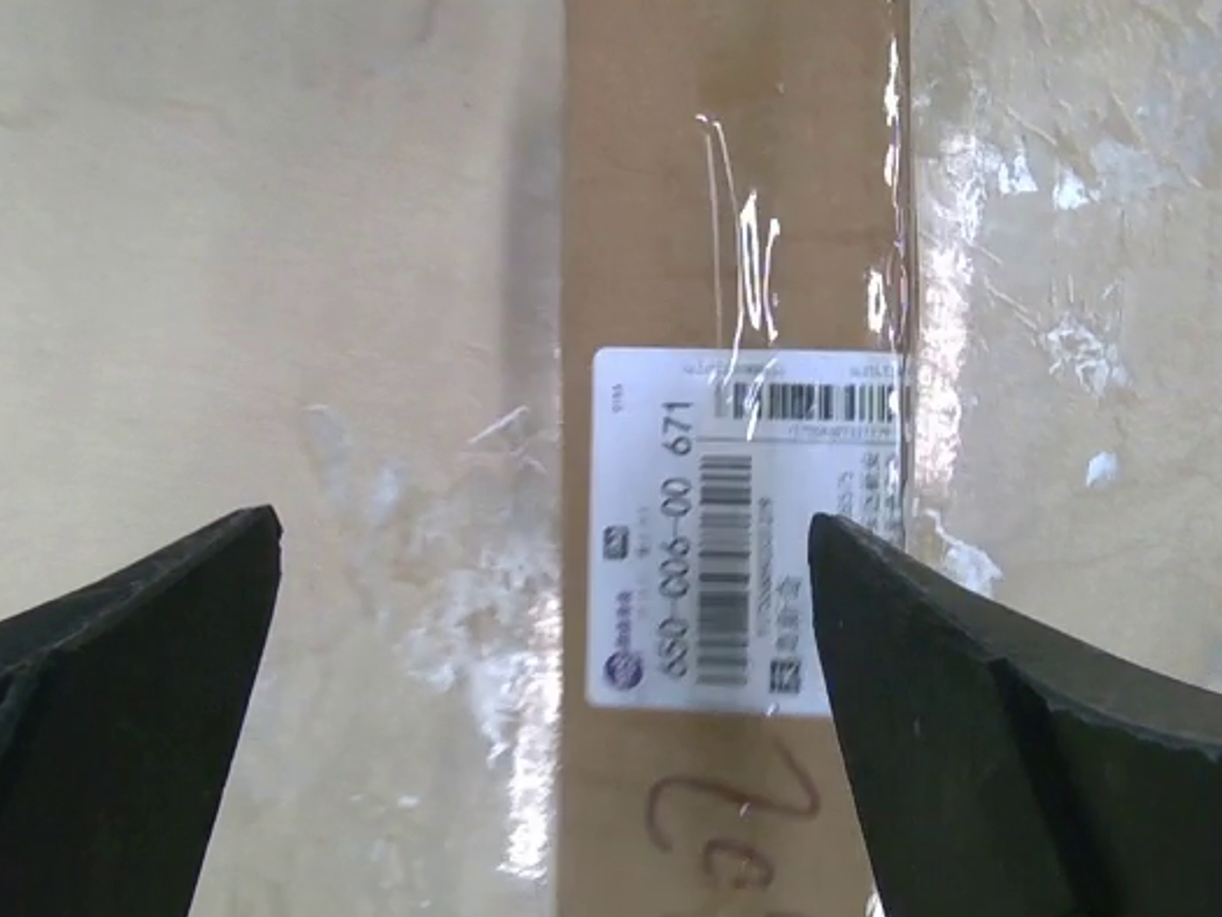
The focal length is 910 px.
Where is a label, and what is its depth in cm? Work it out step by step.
Pixel: (722, 448)
Edge pixels: (740, 711), (749, 353)
Apparent size = sqrt((749 - 740)^2 + (711 - 353)^2) = 358 px
Physical size ≈ 7.5 cm
Distance from the camera = focal length * physical size / apparent size = 910 * 7.5 / 358 = 19.1 cm
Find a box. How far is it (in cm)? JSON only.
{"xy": [739, 98], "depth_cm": 18.9}
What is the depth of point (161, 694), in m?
0.106
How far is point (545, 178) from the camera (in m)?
0.265
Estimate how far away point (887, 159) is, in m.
0.187
